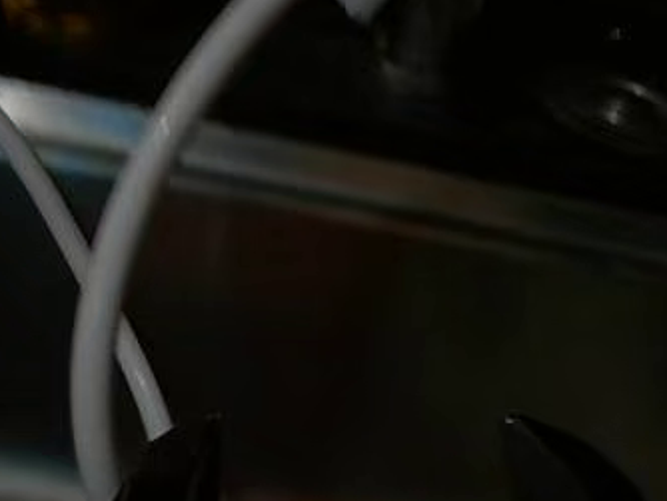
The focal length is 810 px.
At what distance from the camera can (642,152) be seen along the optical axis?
0.372m

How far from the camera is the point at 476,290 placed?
347 millimetres

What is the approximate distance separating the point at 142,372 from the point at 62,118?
0.105m

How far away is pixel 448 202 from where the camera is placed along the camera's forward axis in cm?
34.1

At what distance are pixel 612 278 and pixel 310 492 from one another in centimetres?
17.8

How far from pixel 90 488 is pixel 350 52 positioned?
239 millimetres

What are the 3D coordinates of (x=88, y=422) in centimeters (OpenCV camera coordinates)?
(-6.3, 4.4, 20.2)

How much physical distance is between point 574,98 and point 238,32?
21.9 cm

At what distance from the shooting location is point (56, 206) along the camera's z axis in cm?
30.9

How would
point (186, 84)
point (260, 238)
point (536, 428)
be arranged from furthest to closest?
point (260, 238), point (186, 84), point (536, 428)

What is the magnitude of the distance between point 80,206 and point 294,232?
87mm

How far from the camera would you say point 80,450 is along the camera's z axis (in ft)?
0.669

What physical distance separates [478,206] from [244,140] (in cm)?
10.1

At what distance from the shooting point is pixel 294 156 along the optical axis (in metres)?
0.335

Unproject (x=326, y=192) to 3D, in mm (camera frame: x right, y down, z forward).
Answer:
(-3, -23, 333)

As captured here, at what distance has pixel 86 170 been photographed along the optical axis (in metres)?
0.316

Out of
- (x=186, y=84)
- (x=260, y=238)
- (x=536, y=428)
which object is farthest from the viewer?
(x=260, y=238)

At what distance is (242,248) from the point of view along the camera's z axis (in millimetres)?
335

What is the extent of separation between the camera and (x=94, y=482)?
0.207 meters

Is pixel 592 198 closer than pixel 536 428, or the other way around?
pixel 536 428

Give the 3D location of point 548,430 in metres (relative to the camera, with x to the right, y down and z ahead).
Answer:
(0.028, 0.024, 0.104)

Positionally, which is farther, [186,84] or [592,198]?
[592,198]
